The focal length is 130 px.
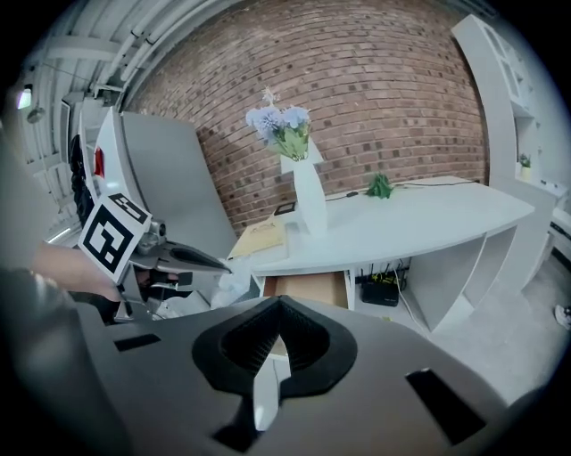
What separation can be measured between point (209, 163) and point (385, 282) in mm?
1580

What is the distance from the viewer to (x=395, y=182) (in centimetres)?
67.0

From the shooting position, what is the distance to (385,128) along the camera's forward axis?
55.6 cm

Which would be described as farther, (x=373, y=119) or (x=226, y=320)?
(x=373, y=119)

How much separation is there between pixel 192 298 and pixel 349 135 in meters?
1.206

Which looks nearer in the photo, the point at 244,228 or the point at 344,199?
the point at 344,199

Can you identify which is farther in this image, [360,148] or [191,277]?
[360,148]

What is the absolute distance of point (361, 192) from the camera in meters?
0.648

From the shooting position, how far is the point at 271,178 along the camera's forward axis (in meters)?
0.825

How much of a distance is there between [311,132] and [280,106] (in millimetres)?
241

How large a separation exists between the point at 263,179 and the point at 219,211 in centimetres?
36.7

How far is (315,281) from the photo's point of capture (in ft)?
1.649

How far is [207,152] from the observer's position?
81.7cm

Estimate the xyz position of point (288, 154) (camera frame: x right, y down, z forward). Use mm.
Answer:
(10, -183, 310)

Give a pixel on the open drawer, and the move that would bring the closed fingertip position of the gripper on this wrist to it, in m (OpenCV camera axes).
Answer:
(309,289), offset (0.103, 0.183, 0.386)

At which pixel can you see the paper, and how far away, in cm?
(234, 285), 18.1 cm

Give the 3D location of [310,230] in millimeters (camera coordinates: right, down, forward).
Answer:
(78, 6, 391)

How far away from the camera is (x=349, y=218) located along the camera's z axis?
43.1cm

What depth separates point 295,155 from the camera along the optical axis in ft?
0.993
